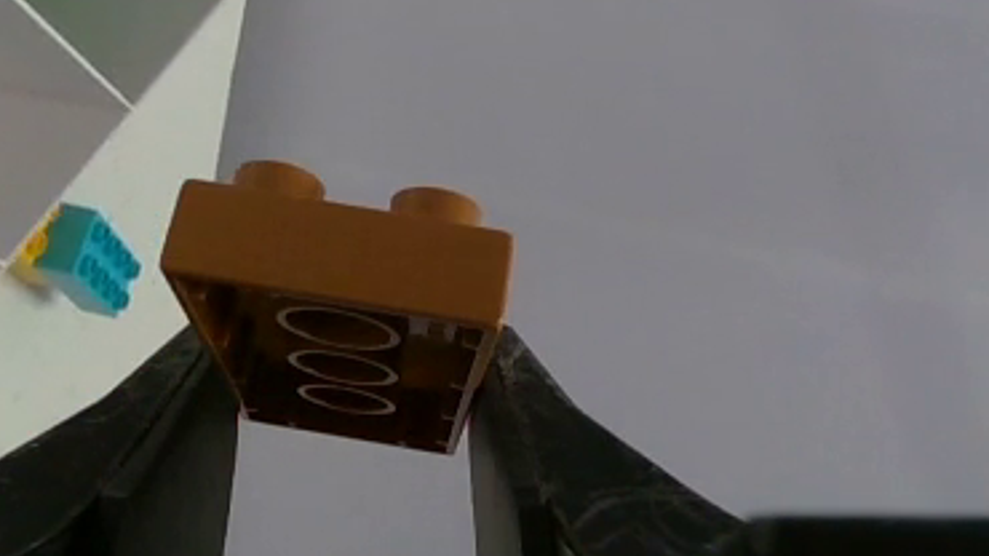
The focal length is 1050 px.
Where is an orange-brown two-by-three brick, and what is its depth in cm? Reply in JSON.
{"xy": [407, 290], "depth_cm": 9.3}
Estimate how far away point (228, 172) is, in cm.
77.7
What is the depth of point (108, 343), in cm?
59.9
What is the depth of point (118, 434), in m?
0.099
